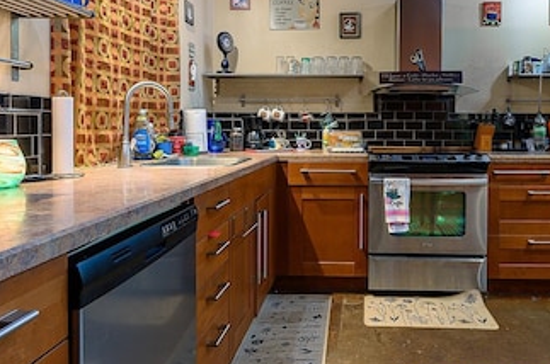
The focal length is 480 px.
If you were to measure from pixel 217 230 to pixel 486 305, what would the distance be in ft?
6.24

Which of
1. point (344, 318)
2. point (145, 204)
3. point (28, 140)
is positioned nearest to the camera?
point (145, 204)

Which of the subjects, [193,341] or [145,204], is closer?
[145,204]

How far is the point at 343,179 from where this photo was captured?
3.05 metres

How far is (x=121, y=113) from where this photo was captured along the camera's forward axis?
245 centimetres

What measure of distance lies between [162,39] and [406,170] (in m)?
1.70

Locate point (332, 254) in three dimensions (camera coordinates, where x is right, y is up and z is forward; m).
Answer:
(0.39, -0.46, 3.12)

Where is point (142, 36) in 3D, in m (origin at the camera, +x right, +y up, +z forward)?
(-0.70, 0.80, 2.64)

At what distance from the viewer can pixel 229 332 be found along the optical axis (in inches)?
82.3

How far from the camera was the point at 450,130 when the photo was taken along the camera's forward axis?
353 cm

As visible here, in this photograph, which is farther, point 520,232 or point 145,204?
point 520,232

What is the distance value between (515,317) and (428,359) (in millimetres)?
790

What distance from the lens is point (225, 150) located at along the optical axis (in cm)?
362

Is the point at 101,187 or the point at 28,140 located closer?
the point at 101,187

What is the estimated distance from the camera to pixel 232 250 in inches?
83.7

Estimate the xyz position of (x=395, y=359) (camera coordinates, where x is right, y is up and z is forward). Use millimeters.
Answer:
(585, -839, 2269)

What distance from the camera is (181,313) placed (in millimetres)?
1506

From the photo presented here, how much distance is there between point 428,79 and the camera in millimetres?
3100

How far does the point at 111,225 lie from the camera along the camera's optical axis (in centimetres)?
110

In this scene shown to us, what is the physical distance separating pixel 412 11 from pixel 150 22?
1.83 metres

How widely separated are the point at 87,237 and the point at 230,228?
1.08m

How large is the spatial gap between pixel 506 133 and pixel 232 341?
257 centimetres

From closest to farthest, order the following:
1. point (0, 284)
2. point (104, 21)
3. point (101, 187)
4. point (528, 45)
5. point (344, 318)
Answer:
point (0, 284) → point (101, 187) → point (104, 21) → point (344, 318) → point (528, 45)
